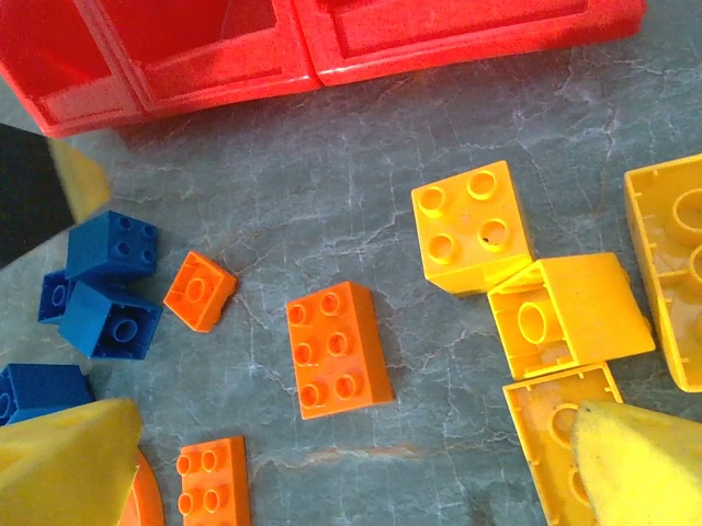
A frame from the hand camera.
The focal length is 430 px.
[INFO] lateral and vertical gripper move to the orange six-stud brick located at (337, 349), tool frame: left 0.7 centimeters, then down 3.0 centimeters
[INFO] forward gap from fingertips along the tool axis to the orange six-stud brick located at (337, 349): 6.4 centimeters
